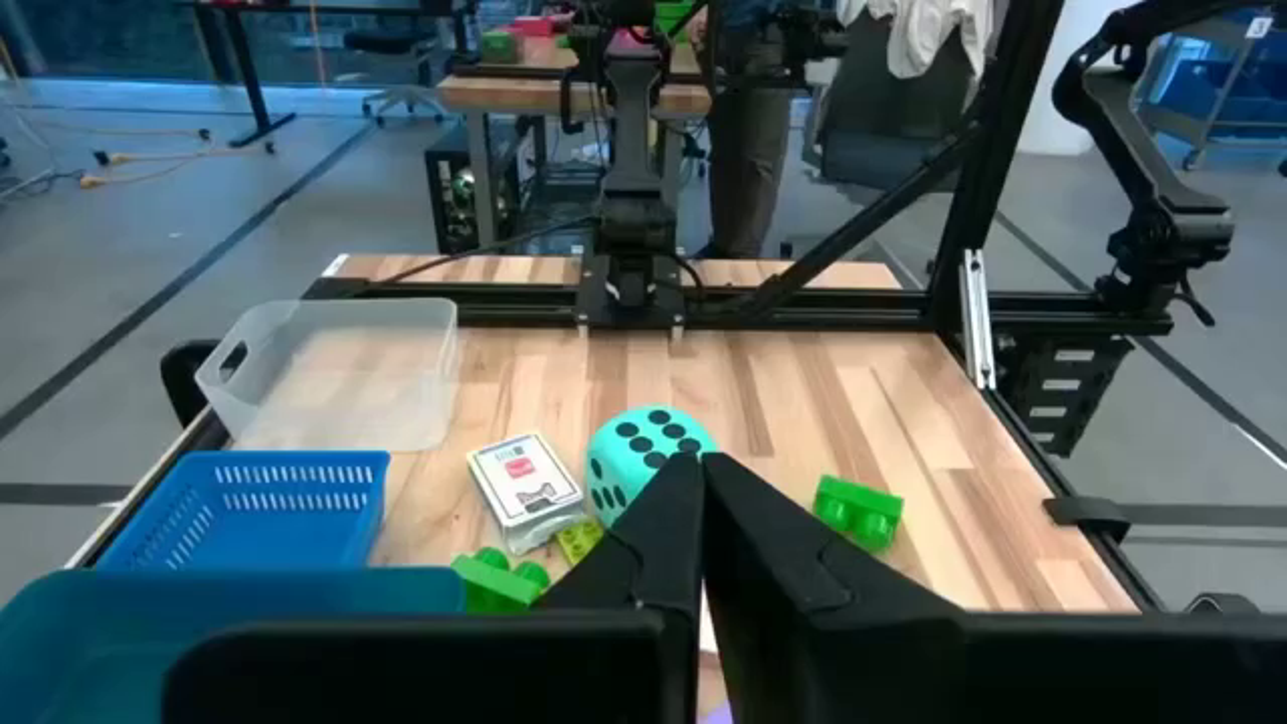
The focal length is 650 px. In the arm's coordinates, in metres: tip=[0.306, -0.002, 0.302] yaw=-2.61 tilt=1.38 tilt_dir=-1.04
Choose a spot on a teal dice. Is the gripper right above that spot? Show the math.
Teal dice: at (650, 433)
Spot straight below the gripper: below the picture
Offset right in the picture ≈ -0.007 m
Offset up in the picture ≈ 0.302 m
Picture right, in the arm's axes = (cos(yaw), sin(yaw)) = (cos(-2.61), sin(-2.61)) = (-0.862, -0.507)
Picture up, in the arm's axes = (-sin(yaw), cos(yaw)) = (0.507, -0.862)
Move = offset right * picture right + offset up * picture up = -0.007 * (-0.862, -0.507) + 0.302 * (0.507, -0.862) = (0.159, -0.257) m
Target = tip + move = (0.306, -0.002) + (0.159, -0.257) = (0.465, -0.259) m
Length of the move = sqrt(0.159^2 + (-0.257)^2) = 0.302 m
Lined up (within 0.02 m)? 0.302 >= 0.02, so no
